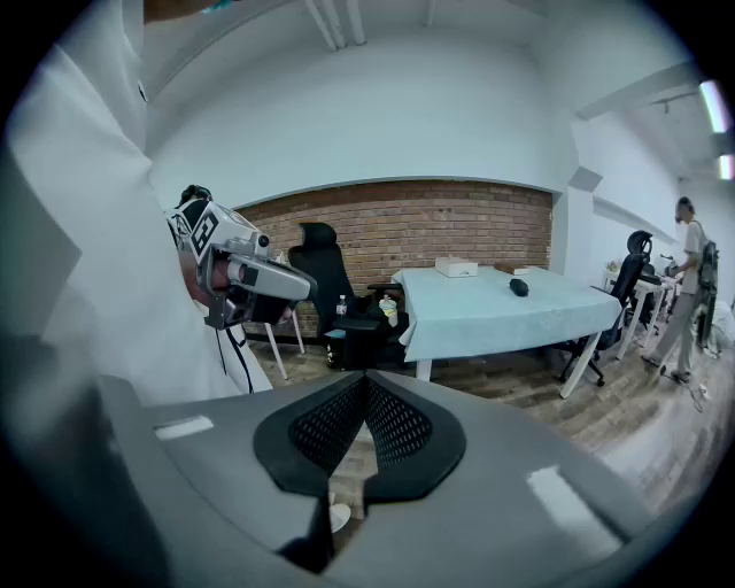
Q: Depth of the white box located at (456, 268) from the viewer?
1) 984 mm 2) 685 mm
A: 1
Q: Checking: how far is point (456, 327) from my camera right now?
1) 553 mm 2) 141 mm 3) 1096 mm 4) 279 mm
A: 1
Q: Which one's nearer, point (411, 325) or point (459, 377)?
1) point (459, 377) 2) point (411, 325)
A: 2
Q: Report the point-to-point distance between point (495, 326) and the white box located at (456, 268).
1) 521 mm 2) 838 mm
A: 1
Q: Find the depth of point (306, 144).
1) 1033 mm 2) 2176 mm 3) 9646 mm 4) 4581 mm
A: 1
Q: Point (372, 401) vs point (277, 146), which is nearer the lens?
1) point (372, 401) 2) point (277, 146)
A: 1
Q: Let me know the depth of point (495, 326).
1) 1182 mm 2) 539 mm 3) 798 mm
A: 2
